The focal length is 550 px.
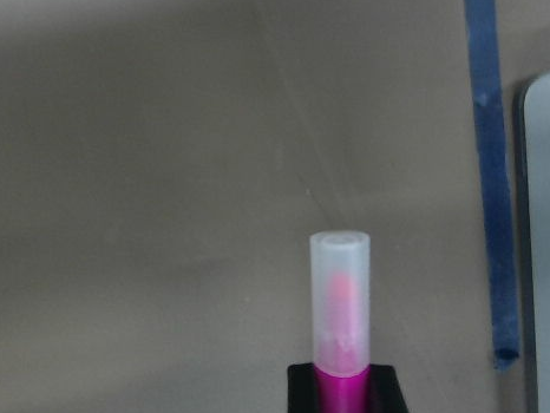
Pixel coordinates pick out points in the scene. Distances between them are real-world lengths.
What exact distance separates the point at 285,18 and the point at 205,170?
0.057 metres

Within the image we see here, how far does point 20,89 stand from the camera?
0.601ft

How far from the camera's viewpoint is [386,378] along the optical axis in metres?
0.142

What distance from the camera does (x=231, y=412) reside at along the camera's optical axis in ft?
0.688

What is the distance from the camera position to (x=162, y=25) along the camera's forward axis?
0.178 m

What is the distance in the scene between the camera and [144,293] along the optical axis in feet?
0.653

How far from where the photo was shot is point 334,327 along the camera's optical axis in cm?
14.4

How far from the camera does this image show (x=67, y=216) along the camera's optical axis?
193 millimetres

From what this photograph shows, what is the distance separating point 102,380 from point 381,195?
124 mm

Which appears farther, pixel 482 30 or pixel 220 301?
pixel 220 301

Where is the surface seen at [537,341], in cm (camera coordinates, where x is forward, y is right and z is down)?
(19.5, 9.5, 4.9)

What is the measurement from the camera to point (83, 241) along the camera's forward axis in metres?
0.195

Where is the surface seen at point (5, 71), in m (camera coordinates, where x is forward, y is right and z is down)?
(0.182, -0.088, -0.044)

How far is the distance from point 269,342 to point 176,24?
11.6 centimetres

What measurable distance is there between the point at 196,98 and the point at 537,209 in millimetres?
121

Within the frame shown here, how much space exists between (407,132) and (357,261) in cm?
6.2

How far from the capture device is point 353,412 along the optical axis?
0.131 meters

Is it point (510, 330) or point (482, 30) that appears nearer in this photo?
point (482, 30)

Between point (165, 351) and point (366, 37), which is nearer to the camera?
point (366, 37)

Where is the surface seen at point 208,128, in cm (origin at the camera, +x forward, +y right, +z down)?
(18.5, -2.2, -2.6)

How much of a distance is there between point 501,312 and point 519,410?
0.139ft
